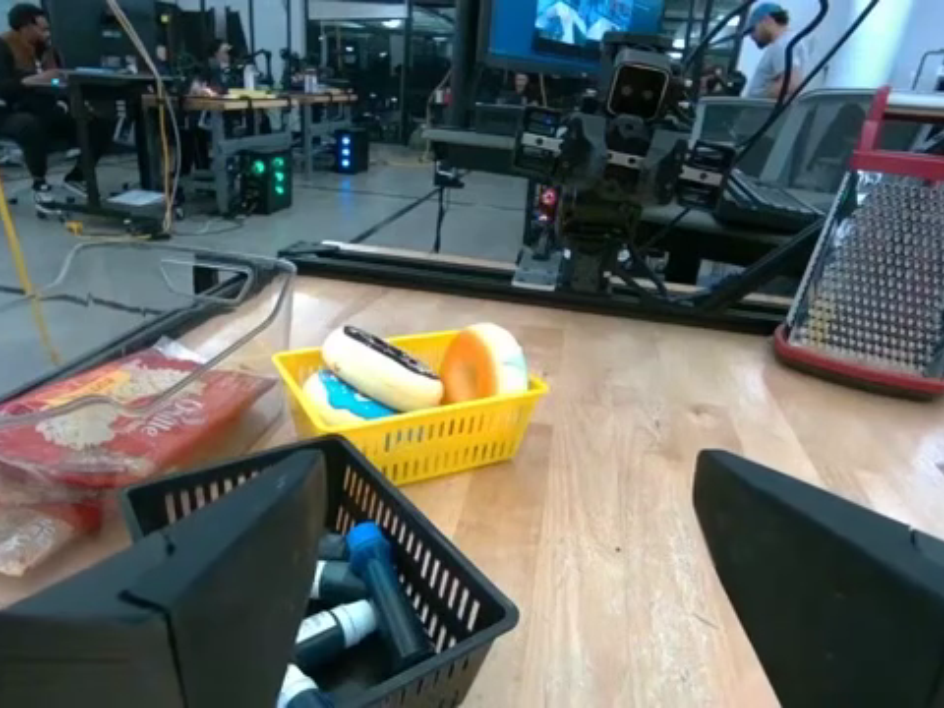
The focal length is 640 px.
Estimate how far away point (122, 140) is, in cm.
419.8
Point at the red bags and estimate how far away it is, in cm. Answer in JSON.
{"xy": [111, 412], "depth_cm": 37.0}
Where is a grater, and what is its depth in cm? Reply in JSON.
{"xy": [901, 256], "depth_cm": 55.8}
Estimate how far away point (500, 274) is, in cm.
78.7
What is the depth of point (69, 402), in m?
0.37
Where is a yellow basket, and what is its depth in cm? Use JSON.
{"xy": [443, 437], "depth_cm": 38.4}
